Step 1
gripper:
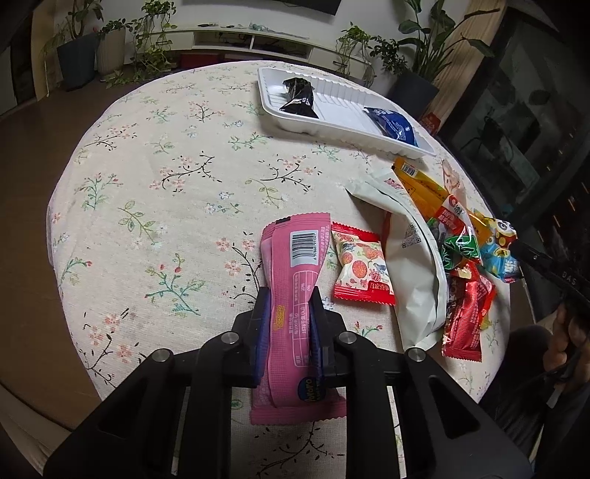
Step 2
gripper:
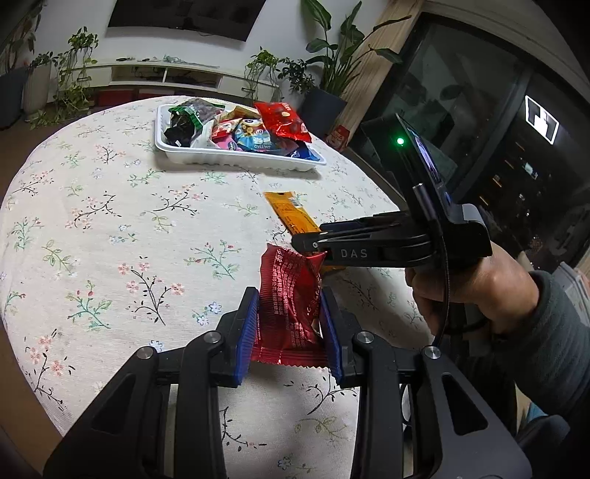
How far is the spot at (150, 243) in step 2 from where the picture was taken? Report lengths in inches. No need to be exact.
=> 7 inches
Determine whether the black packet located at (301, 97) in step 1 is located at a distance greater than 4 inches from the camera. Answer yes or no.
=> yes
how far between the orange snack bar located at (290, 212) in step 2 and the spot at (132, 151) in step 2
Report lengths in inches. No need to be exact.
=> 9 inches
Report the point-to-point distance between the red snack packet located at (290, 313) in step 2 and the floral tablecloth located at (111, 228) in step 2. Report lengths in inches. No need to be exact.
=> 7 inches
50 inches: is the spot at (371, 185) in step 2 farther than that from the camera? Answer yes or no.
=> no
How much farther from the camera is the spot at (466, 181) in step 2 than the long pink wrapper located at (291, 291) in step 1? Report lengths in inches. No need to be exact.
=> 64 inches
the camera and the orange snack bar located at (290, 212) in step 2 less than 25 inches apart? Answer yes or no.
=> yes
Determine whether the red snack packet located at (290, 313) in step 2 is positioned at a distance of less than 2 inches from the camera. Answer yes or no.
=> no
